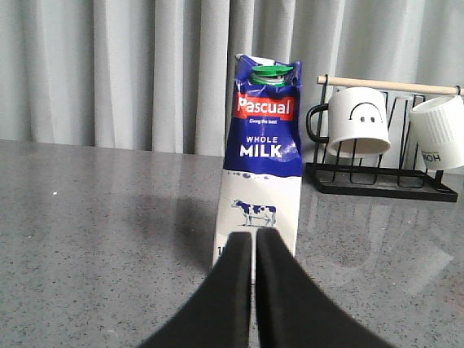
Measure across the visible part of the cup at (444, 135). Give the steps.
True size ≈ 11.3 cm
Edge pixels: (432, 100), (455, 167)
Apparent size = √((455 − 432)² + (167 − 100)²) = 71 px
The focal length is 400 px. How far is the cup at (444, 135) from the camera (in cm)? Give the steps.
Distance from the camera = focal length × true size / apparent size = 400 × 11.3 / 71 = 63.7 cm
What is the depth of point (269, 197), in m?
0.339
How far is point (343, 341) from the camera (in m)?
0.065
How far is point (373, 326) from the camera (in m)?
0.328
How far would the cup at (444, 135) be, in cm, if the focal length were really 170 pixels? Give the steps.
Distance from the camera = focal length × true size / apparent size = 170 × 11.3 / 71 = 27.1 cm
